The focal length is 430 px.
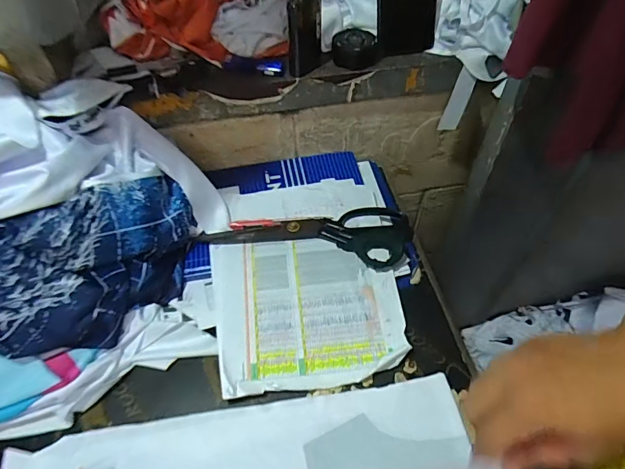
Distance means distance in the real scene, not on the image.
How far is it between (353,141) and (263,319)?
1.023ft

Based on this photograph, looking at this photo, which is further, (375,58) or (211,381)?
(375,58)

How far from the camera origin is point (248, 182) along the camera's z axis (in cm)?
63.3

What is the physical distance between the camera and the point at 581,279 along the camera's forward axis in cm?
107.8

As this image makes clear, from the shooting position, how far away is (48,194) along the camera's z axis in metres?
0.440

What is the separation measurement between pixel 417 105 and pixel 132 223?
16.65 inches

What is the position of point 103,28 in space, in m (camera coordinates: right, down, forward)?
(-0.253, -0.249, 0.520)

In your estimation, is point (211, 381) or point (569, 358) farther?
point (211, 381)

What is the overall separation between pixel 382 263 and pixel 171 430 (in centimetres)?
30.7

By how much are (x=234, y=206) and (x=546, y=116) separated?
1.399 feet

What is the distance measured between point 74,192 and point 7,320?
5.68 inches

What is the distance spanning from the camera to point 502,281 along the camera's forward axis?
3.536 ft

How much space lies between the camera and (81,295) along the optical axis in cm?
45.6

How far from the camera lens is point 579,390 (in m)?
0.277

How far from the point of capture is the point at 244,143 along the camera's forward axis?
618 mm

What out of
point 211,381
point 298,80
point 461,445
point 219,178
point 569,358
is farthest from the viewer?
point 219,178

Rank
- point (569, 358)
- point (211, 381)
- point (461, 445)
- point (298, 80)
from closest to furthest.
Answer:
point (569, 358) < point (461, 445) < point (211, 381) < point (298, 80)

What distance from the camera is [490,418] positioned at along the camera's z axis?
305 millimetres

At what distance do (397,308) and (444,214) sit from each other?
400mm

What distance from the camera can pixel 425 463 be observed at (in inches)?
16.82

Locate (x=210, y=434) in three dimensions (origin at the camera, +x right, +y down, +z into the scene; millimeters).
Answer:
(-107, 210, 449)

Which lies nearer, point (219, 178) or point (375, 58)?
point (375, 58)

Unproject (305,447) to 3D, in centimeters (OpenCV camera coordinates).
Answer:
(-0.7, 21.9, 44.1)
